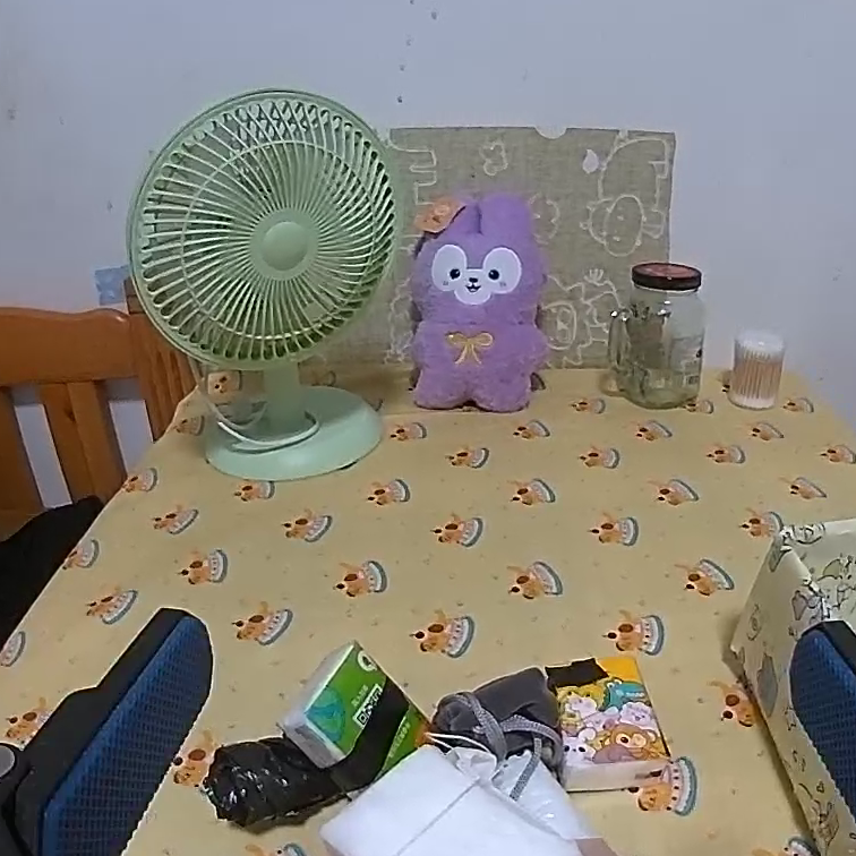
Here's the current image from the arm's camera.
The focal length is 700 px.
- Which sits closer to the camera, the green desk fan at pixel (271, 282) or the grey cloth at pixel (497, 718), in this frame?
= grey cloth
- width of the purple plush rabbit at pixel (480, 322) (metres)? Round it. Leave out the unit.
= 0.13
- What's the distance to the purple plush rabbit at pixel (480, 322) from the camera position (metres)? Round it. Leave out the unit.
= 0.68
- Camera-wise, the cartoon tissue pack at pixel (616, 724) or the cotton-swab tub at pixel (758, 373), which is closer?
= cartoon tissue pack
- Distance from camera: which is greater, the yellow tablecloth at pixel (491, 531) or the green tissue pack at pixel (347, 701)?
= yellow tablecloth
